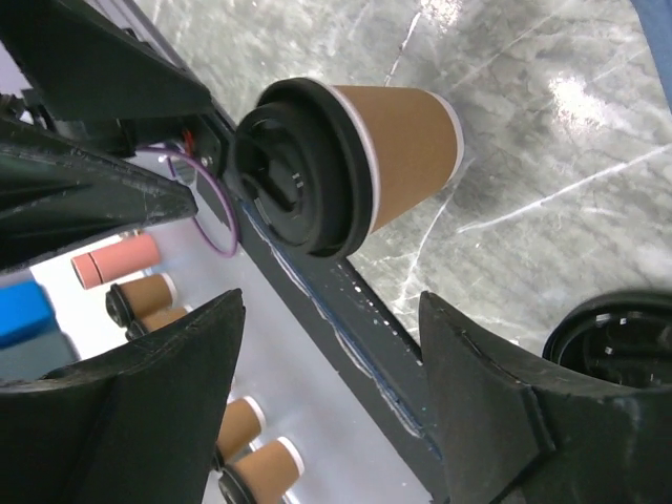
Q: Pick the farther one: the spot at pixel (89, 400) or the spot at pixel (343, 397).
A: The spot at pixel (343, 397).
Q: Where along the depth axis is the spot at pixel (301, 403), counting from the camera in millimetres? A rough figure will do.
A: 532 mm.
Q: Report the depth difference of the spot at pixel (222, 286) with respect to the spot at pixel (85, 93). Use millimetres. A rough figure will do.
A: 407 mm.
Q: Which of the spot at pixel (239, 274) or the spot at pixel (404, 386) is the shorter distance from the camera?
A: The spot at pixel (404, 386).
